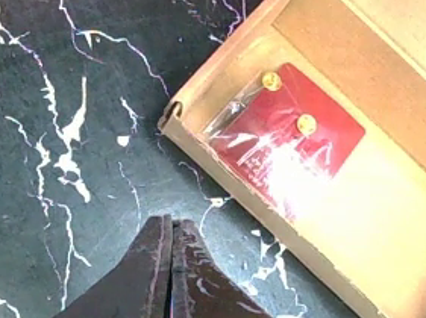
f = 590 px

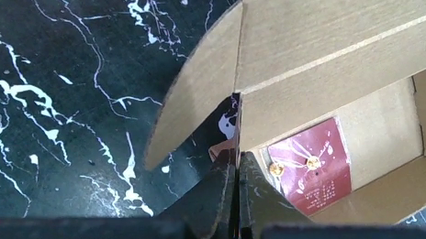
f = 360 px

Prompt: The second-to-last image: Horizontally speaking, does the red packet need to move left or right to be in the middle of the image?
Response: left

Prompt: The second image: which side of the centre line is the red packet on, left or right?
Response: right

